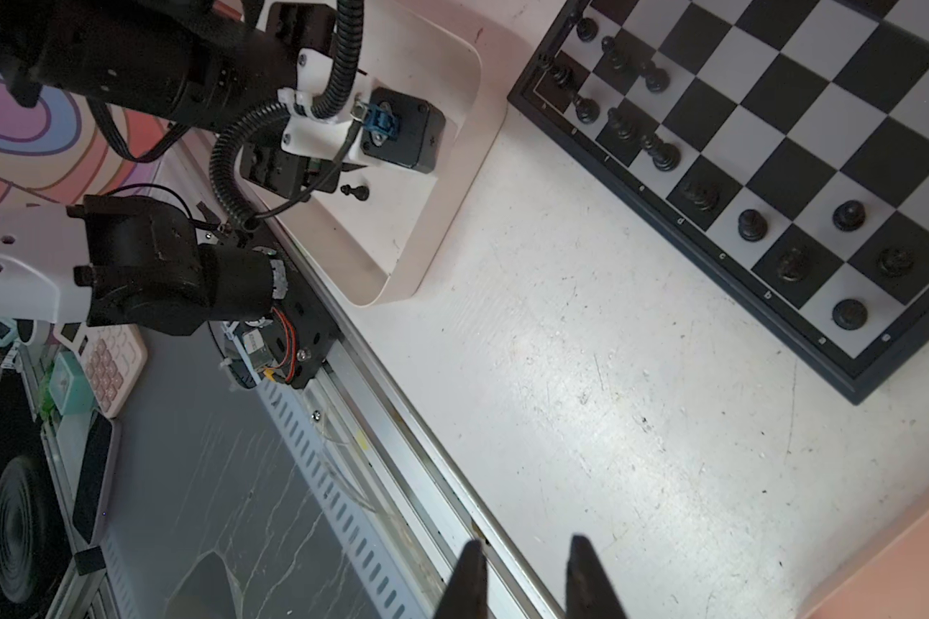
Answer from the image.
* **tool-frame move to the black-and-grey checkered chessboard @ 927,49:** Right by 17.3 centimeters / up by 8.1 centimeters / forward by 16.0 centimeters
* **fingertips → the black pawn @ 850,313:** 18.7 centimeters
